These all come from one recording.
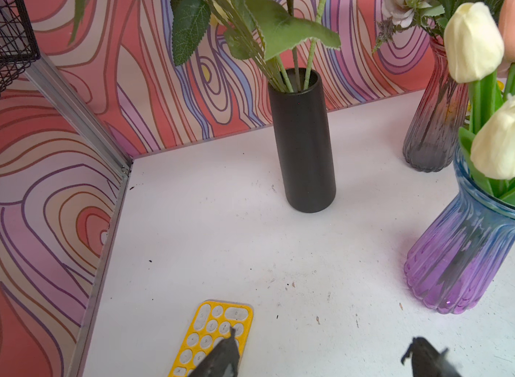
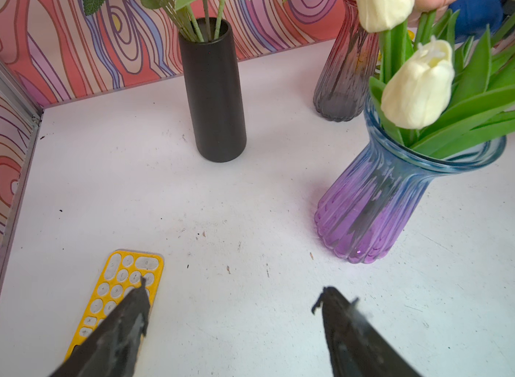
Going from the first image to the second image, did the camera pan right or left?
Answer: right
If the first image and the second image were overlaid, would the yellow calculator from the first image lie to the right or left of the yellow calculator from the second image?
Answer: right
